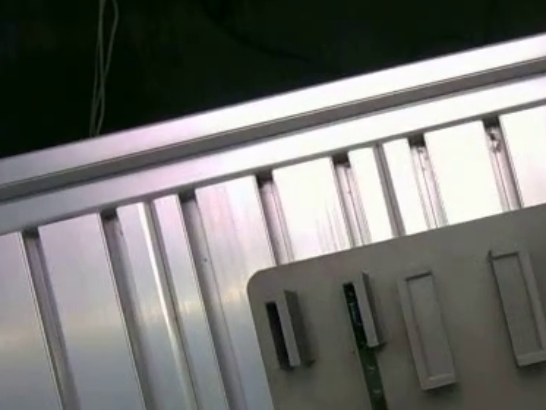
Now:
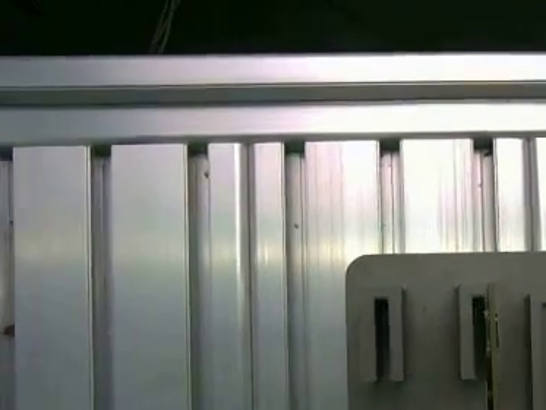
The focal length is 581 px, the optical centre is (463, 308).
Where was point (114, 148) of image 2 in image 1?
[40, 229]
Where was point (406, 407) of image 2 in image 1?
[318, 386]
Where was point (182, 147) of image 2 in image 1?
[95, 216]
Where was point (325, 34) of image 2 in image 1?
[253, 68]
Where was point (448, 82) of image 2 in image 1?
[299, 114]
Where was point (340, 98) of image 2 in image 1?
[217, 147]
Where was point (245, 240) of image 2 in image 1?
[163, 280]
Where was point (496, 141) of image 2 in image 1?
[350, 153]
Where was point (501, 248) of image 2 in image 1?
[372, 240]
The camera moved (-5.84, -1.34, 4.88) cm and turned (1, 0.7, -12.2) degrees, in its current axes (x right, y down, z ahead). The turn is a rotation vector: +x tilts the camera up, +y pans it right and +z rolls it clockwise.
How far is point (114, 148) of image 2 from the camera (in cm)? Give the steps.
In image 1: (40, 229)
Lens distortion: too large to triangulate
Depth by eye ≈ 23.8 cm
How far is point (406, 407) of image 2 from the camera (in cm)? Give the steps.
In image 1: (318, 386)
Lens distortion: small
With the camera's turn undone = (318, 386) rotated by (-1, -0.7, 12.2) degrees = (296, 363)
Disparity in x = 296 − 406 = -110 px
Pixels from centre = 296 − 463 = -167 px
Depth = (focal length × move right − pixels from centre × move ahead) / disparity = (581 × (-5.84) − (-167) × 4.88) / (-110) = (-3393.04 − (-814.96)) / (-110) = -2578.08 / (-110) = 23.4 cm
